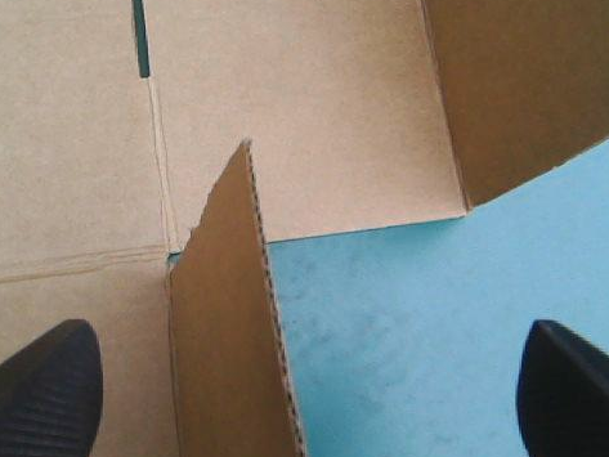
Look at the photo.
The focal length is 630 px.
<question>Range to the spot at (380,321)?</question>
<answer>8.3 in, roughly.</answer>
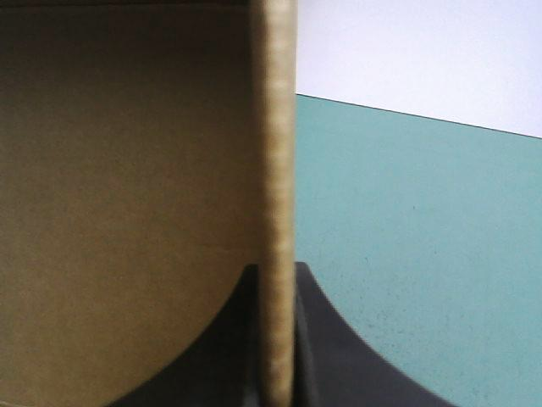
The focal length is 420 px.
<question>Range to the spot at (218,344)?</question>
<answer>3.1 in, roughly.</answer>
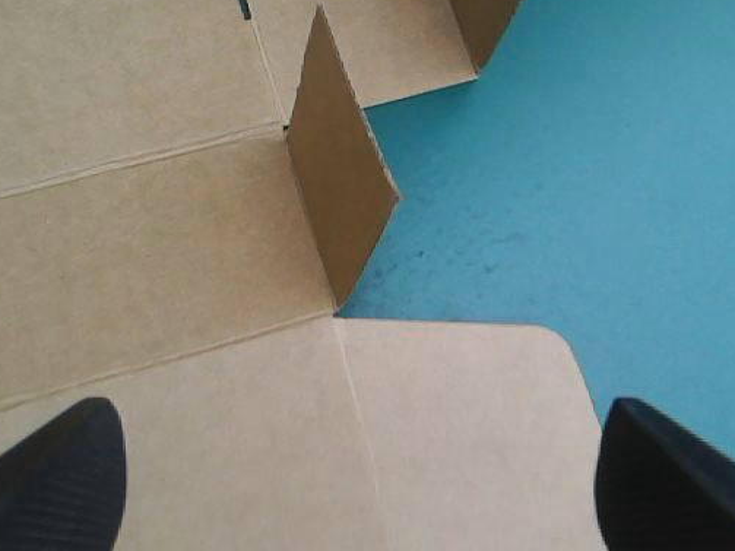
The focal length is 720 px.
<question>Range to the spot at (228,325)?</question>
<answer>12.7 in, roughly.</answer>
